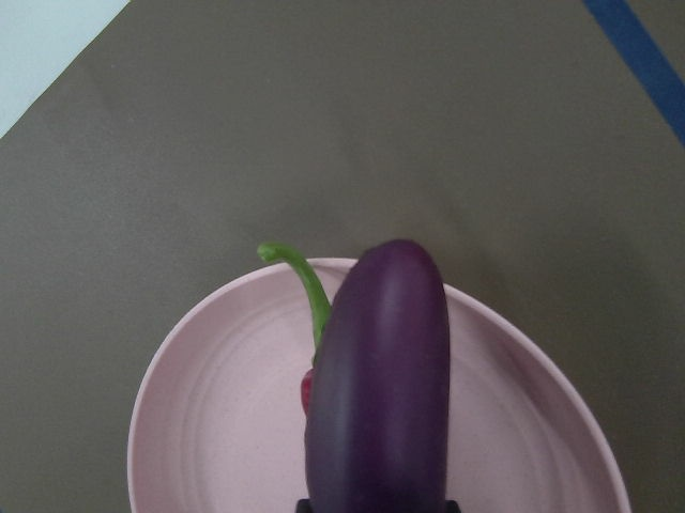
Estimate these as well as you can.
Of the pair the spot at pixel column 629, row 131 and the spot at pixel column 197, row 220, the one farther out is the spot at pixel column 197, row 220.
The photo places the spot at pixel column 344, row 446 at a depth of 13.5 centimetres.
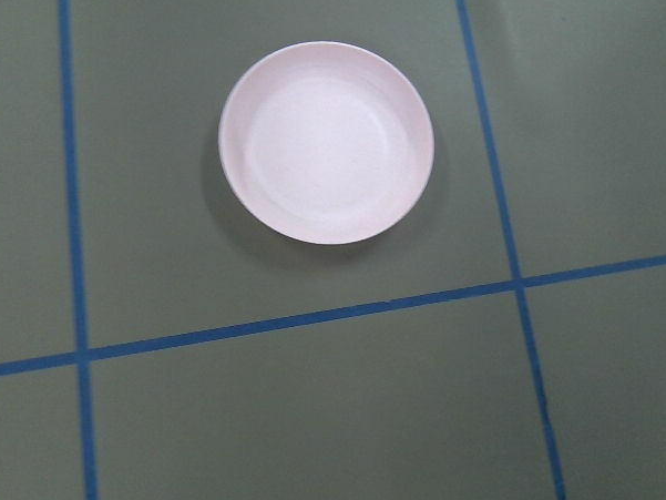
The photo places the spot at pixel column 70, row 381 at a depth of 44.0 centimetres.
